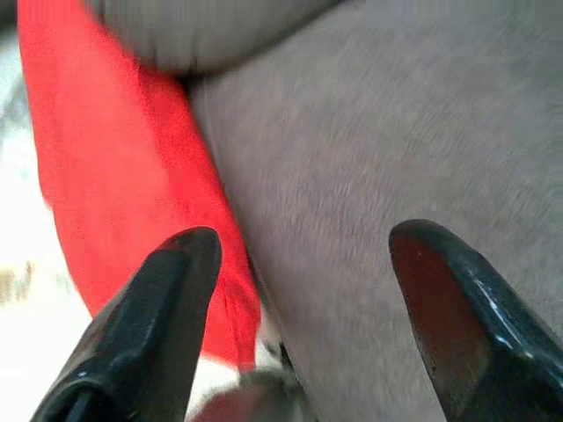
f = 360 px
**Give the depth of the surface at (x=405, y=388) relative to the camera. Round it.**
Approximately 0.22 m.

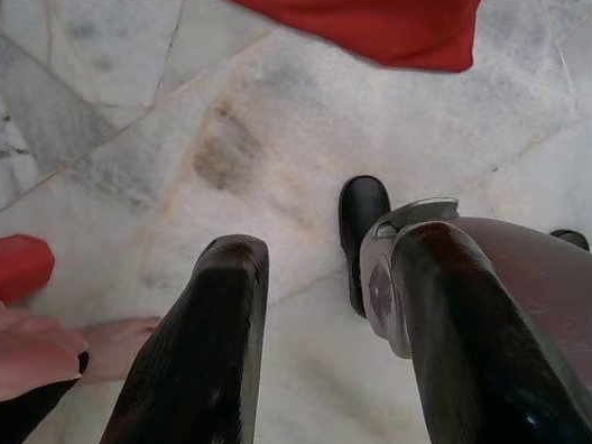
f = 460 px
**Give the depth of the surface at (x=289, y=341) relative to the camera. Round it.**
Approximately 0.64 m.

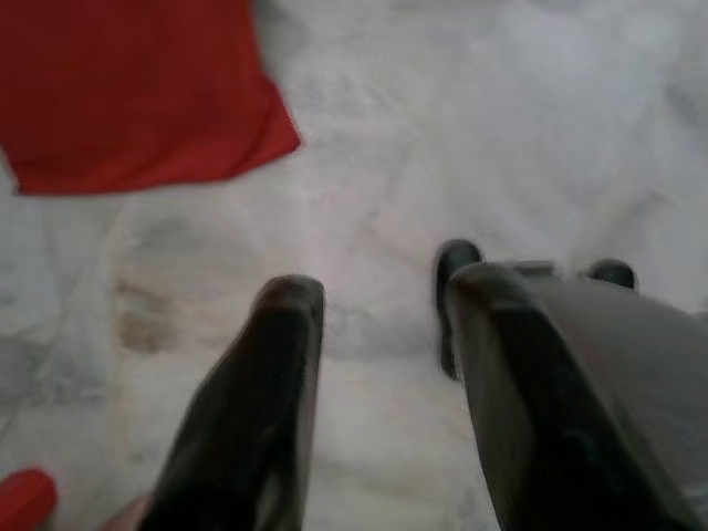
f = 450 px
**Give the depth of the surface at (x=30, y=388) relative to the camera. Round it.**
Approximately 0.66 m.

